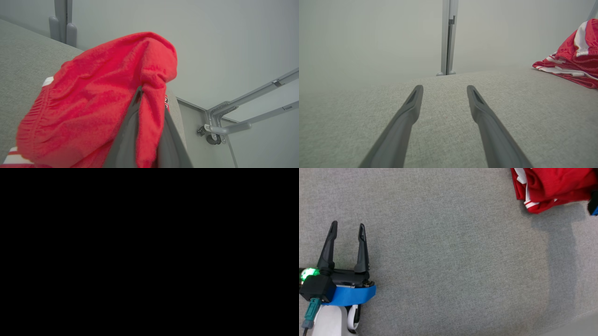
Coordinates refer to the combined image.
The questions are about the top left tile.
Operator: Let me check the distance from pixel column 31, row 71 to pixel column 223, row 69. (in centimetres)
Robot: 73.5 cm
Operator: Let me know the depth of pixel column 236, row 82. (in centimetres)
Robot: 66.9 cm
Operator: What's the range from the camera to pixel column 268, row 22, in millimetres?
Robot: 421 mm
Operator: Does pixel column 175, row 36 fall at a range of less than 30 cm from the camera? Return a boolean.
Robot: false
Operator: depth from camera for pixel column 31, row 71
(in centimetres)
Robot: 17.5 cm
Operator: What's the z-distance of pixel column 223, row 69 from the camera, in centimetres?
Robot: 61.3 cm
